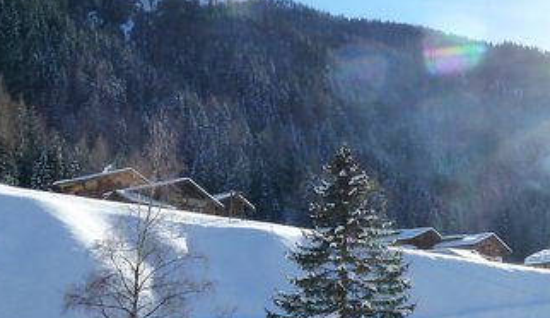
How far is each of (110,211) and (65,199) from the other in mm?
3001

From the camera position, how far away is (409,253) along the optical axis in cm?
5106

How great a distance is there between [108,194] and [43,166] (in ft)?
57.7

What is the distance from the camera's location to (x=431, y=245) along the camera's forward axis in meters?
74.9

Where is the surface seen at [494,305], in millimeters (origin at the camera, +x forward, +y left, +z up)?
(49818, -13567, -8937)

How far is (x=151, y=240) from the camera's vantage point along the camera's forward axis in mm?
23020

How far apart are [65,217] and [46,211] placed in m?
1.05

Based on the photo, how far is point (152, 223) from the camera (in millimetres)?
21058

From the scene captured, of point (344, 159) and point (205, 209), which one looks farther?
point (205, 209)

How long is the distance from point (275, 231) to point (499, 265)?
16.4 metres

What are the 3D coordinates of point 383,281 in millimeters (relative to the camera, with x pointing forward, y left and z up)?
(20371, -2752, -3068)

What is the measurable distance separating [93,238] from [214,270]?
686cm

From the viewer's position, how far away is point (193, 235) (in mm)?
46006

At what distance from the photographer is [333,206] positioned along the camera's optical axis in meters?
20.9

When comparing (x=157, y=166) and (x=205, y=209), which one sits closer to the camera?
(x=157, y=166)

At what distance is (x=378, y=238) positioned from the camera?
2094cm

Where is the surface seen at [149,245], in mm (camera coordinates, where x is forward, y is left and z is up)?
(22813, 3604, -2443)

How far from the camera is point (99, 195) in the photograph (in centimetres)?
6549

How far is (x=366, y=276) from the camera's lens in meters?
20.8

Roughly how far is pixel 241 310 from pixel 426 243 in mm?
37115
